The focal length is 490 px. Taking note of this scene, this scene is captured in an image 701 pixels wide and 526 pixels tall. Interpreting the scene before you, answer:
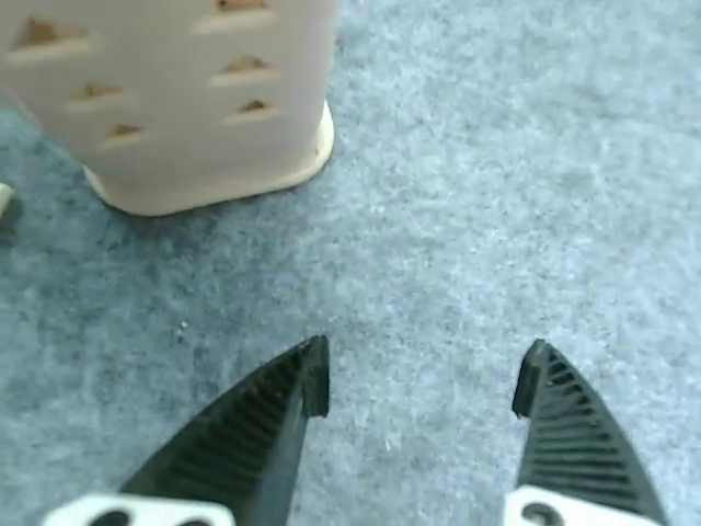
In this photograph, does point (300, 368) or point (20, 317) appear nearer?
point (300, 368)

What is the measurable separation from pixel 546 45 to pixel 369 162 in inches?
3.06

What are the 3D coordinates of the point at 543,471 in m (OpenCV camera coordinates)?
(0.030, 0.035, 0.083)

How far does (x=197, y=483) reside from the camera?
8.0 centimetres

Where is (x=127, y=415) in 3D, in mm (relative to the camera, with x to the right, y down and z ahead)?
(-64, 41, 134)

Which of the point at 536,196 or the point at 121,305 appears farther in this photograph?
the point at 536,196

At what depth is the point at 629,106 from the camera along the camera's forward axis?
174 millimetres

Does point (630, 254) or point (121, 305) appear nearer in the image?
point (121, 305)

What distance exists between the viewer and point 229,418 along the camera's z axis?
0.313 feet

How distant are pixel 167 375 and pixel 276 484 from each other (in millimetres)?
63

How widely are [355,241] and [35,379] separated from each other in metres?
0.095

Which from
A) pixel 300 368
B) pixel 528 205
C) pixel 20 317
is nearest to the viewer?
pixel 300 368

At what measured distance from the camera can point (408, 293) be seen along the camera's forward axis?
0.151 m

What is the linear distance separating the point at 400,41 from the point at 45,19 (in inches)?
4.63

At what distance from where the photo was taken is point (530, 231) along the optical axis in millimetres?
161

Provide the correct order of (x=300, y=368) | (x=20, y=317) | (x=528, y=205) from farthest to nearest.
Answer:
(x=528, y=205), (x=20, y=317), (x=300, y=368)

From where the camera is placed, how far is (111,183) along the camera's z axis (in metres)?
0.133

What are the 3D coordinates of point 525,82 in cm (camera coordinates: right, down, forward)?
(5.5, -6.1, 17.0)

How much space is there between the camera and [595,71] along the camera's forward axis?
17.5cm

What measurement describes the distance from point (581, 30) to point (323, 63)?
11.9 centimetres

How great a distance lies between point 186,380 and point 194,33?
92 millimetres

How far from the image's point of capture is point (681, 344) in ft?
0.526

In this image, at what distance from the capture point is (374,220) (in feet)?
0.506
